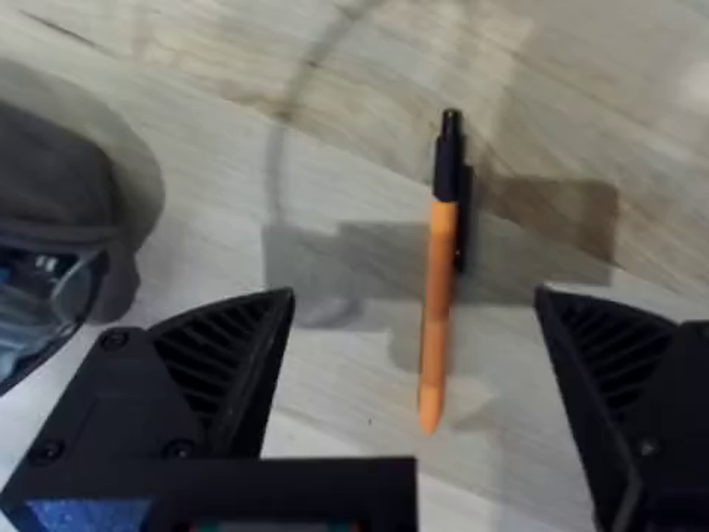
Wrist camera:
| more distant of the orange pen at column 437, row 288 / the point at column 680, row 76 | orange pen at column 437, row 288 |
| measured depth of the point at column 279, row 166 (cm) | 22.1 |
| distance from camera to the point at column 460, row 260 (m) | 0.215 |
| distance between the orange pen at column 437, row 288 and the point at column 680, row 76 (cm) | 11.5 |
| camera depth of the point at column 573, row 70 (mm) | 181 |
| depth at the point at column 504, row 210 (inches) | 8.1 |
